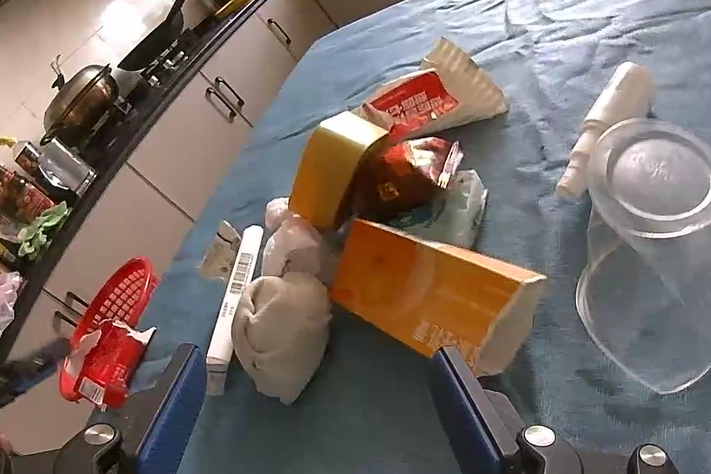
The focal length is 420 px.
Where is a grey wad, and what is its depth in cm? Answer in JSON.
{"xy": [284, 330], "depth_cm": 20.8}
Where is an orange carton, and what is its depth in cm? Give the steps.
Pixel: (433, 296)
Endpoints: (416, 351), (450, 245)
Span in pixels = √((450 − 416)² + (351 − 245)²) = 111 px
Physical span ≈ 5.0 cm
Distance from the camera = focal length × physical span / span in pixels = 420 × 5.0 / 111 = 18.9 cm
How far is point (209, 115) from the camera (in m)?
1.205
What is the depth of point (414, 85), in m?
0.281
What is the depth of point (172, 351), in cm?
33.0
